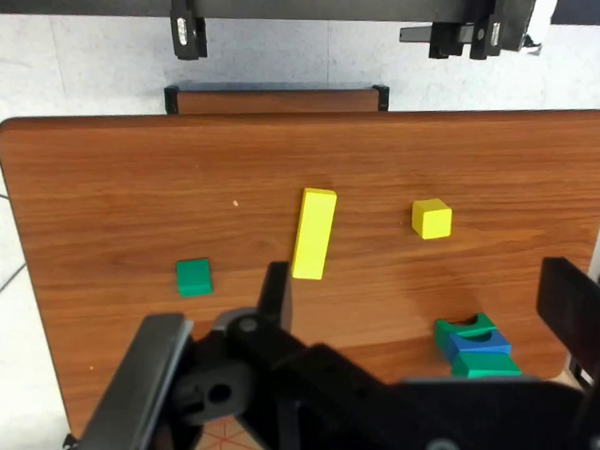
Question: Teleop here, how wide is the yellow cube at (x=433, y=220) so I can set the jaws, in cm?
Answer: ~3.8 centimetres

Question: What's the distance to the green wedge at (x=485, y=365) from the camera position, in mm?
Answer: ~455 millimetres

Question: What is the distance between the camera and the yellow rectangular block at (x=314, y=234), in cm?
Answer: ~43.9 centimetres

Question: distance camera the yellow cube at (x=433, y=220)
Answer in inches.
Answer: ~16.8 inches

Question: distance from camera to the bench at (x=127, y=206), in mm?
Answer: ~413 millimetres

